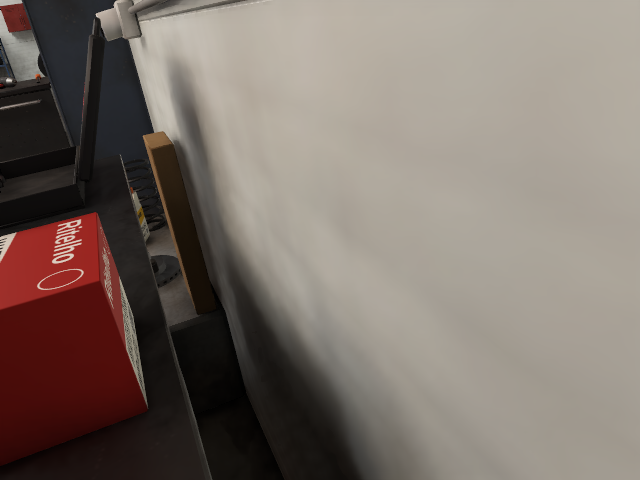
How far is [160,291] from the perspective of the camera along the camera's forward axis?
169.4cm

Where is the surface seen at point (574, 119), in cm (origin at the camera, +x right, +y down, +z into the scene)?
(8.5, -4.0, 17.5)

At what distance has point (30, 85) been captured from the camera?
3.02m

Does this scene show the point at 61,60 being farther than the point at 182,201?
Yes

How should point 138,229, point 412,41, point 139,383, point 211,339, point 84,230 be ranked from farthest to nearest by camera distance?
point 211,339 → point 138,229 → point 84,230 → point 139,383 → point 412,41

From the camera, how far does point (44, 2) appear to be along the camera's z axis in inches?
76.24

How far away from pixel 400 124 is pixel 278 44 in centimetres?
19.3

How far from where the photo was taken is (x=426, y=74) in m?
0.25

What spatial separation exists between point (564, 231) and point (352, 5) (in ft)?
0.59

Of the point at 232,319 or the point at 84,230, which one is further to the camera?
the point at 232,319

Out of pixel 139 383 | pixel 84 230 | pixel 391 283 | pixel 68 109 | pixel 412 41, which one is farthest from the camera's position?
pixel 68 109

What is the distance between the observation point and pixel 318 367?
0.63 m

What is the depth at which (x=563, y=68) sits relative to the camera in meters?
0.17

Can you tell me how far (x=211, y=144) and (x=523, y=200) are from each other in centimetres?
75.5

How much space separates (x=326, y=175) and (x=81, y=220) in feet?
0.78

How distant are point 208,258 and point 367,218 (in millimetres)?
1262

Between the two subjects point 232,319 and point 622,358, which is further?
point 232,319

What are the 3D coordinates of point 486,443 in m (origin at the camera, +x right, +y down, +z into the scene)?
(0.094, 0.115, 0.296)

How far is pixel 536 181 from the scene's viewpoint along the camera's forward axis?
20.0cm

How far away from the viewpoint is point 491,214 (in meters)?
0.23

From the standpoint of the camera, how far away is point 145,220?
2.10 m

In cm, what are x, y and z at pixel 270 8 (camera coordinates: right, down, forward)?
(-4.0, -18.7, 42.3)

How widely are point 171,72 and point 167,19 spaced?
17.5 cm
